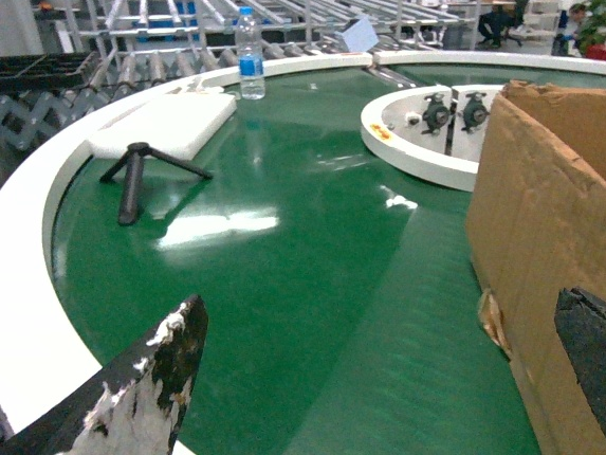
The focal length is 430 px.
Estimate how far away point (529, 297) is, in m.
0.308
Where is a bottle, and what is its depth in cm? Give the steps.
Pixel: (248, 32)
Endpoints: (244, 6), (254, 99)
Size in the image = √((254 − 244)² + (99 − 6)²) = 94 px
True size ≈ 21.6 cm
Distance from the camera = focal length × true size ÷ size in the image = 430 × 21.6 ÷ 94 = 98.8 cm
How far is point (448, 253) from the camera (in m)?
0.509
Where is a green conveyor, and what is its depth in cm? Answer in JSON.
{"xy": [325, 258], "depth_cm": 50.1}
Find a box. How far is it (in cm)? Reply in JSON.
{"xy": [572, 208], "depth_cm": 25.1}
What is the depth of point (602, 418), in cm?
8.6
